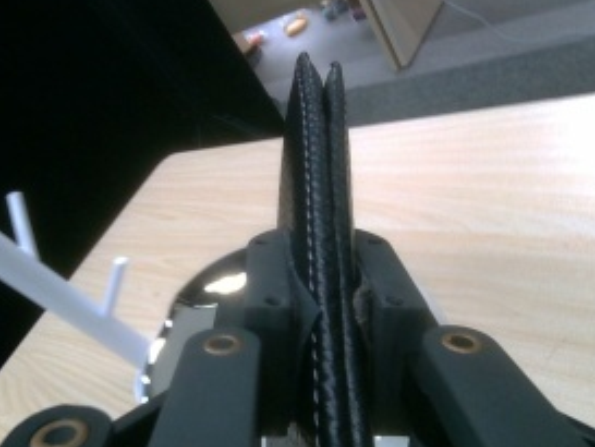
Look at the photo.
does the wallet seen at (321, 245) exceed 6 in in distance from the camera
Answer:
No.
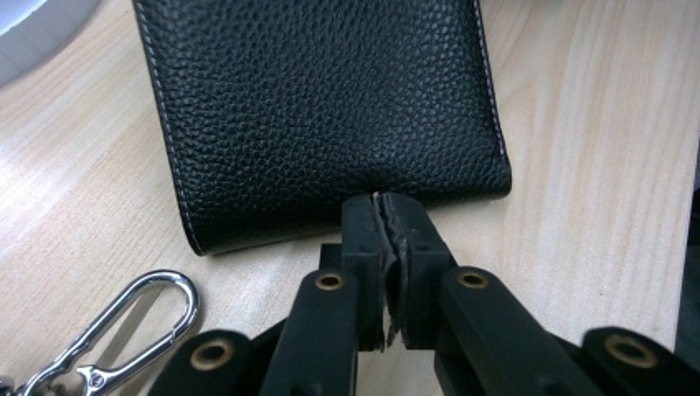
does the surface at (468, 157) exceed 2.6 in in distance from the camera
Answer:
Yes.
